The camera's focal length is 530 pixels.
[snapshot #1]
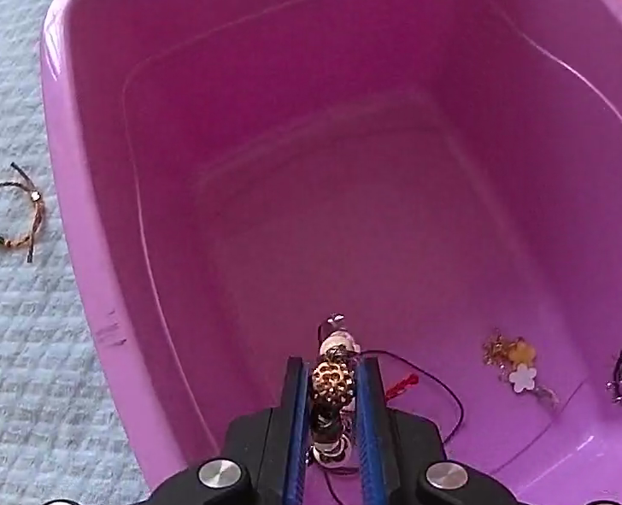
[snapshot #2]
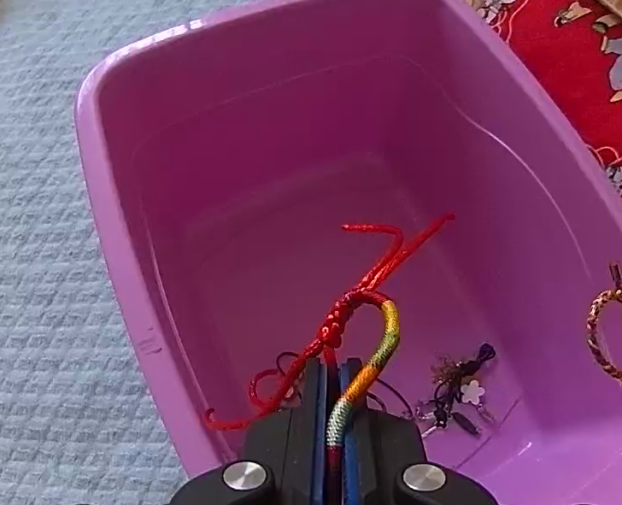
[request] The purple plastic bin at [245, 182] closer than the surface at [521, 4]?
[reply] No
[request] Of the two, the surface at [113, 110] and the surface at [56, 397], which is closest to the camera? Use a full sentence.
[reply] The surface at [113, 110] and the surface at [56, 397] differ in depth, and the closer of them is the surface at [113, 110].
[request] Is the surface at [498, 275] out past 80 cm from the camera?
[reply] No
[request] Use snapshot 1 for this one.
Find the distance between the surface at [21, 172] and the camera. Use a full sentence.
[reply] The camera's distance to the surface at [21, 172] comes out to 36.9 cm.
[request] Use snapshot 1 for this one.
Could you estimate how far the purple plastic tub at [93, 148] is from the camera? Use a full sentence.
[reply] The range from the camera to the purple plastic tub at [93, 148] is 18.6 cm.
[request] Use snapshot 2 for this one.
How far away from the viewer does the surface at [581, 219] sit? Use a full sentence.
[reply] The estimated depth of the surface at [581, 219] from the camera is 27.8 cm.
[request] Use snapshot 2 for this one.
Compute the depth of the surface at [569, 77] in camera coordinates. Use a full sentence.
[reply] Relative to the camera, the surface at [569, 77] sits at a depth of 30.9 cm.
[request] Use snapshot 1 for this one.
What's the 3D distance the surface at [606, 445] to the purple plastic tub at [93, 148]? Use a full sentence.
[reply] The straight-line distance between the surface at [606, 445] and the purple plastic tub at [93, 148] is 35.4 cm.
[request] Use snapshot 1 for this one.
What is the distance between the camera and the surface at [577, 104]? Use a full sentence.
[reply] The camera's distance to the surface at [577, 104] comes out to 24.6 cm.
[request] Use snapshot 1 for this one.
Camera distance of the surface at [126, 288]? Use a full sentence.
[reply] The surface at [126, 288] lies at roughly 16.9 cm from the camera.
